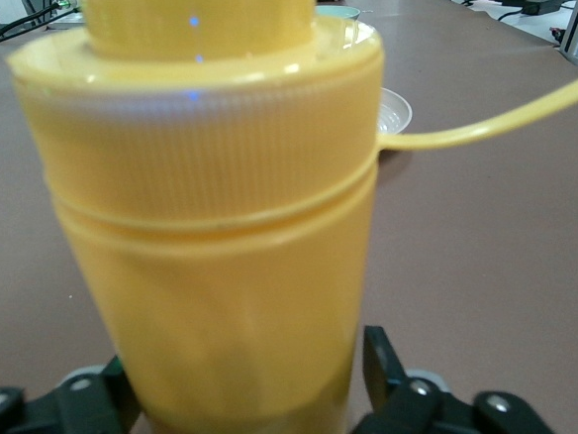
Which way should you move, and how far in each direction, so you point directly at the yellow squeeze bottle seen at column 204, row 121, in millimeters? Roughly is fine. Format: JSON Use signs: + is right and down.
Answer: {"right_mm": -6, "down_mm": -84}
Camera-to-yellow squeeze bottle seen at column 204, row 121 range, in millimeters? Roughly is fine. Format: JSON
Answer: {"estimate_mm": 70}
